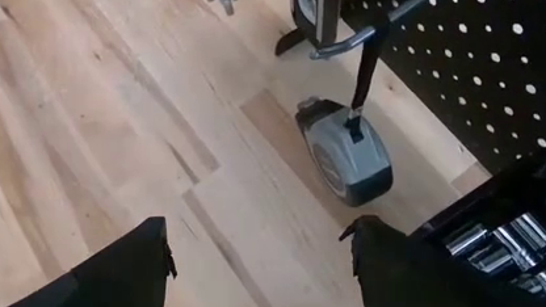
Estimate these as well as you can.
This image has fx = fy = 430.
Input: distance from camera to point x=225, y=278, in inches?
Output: 13.1 inches
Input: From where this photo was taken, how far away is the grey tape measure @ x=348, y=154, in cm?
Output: 23.6 centimetres
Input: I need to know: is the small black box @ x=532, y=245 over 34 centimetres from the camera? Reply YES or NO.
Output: NO
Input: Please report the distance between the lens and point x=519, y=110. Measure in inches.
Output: 10.6 inches
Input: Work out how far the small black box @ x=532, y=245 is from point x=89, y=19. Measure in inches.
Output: 17.0 inches
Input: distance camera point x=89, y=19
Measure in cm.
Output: 43.5 centimetres
